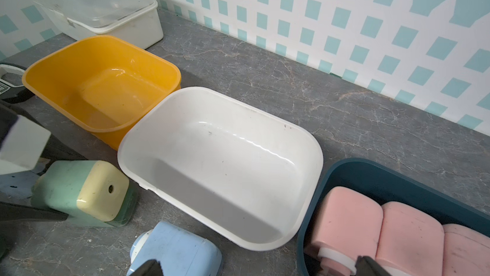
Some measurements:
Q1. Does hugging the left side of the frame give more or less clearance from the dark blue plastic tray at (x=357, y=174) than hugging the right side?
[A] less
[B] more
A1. [B]

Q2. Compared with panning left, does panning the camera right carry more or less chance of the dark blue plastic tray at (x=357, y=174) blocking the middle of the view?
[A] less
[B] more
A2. [B]

